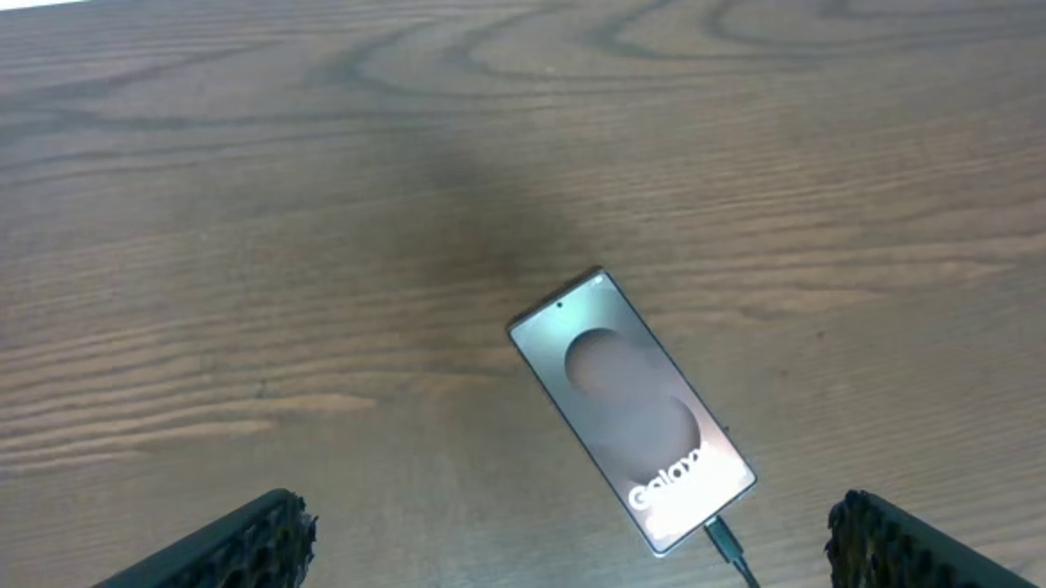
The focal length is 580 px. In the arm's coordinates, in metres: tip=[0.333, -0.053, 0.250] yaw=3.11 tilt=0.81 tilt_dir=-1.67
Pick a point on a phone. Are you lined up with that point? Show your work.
Phone: at (670, 464)
Going straight down, the gripper lands at: (543, 529)
Error right in the image ≈ 0.075 m
Error up in the image ≈ 0.037 m
Image right, in the arm's axes = (cos(yaw), sin(yaw)) = (cos(3.11), sin(3.11)) = (-1.000, 0.032)
Image up, in the arm's axes = (-sin(yaw), cos(yaw)) = (-0.032, -1.000)
Move = error right × image right + error up × image up = 0.075 × (-1.000, 0.032) + 0.037 × (-0.032, -1.000) = (-0.076, -0.035) m
Goal = tip + move = (0.333, -0.053) + (-0.076, -0.035) = (0.257, -0.088) m
Length of the move = √((-0.076)² + (-0.035)²) = 0.084 m
Lined up (within 0.02 m)? 0.084 ≥ 0.02, so no
